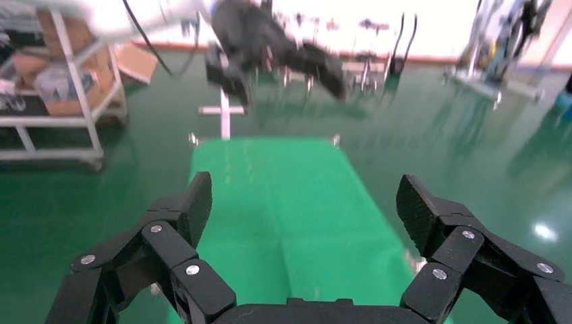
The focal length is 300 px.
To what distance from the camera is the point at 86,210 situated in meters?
1.267

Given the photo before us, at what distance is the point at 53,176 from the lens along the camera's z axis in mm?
1443

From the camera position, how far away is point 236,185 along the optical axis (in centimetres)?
91.6

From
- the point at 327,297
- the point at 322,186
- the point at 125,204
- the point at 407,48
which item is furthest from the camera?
the point at 407,48

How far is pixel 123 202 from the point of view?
1300mm

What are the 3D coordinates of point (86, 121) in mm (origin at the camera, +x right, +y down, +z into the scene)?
(-1003, -219, 1449)

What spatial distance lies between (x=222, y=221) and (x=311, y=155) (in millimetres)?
396

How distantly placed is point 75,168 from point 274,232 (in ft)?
4.222

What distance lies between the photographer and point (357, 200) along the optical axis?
0.860m

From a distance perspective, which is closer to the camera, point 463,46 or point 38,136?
point 38,136

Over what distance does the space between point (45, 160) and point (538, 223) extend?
8.295ft

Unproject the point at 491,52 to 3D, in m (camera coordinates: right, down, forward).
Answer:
(2.085, -1.150, 2.986)

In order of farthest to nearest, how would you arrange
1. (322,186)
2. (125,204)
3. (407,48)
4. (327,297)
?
(407,48) → (125,204) → (322,186) → (327,297)

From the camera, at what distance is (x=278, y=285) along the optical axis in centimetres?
65.2

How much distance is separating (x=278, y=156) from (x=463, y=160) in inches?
55.74

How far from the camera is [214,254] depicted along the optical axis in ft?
2.377

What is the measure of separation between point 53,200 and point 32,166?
36.5 centimetres

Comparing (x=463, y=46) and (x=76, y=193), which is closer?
(x=76, y=193)

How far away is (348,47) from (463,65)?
53.75 inches

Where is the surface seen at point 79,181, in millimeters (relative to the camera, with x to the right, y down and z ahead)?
(-1007, 81, 1411)

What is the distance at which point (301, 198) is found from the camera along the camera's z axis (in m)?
0.872

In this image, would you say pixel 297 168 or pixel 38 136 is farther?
pixel 38 136

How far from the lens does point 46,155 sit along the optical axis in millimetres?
1503
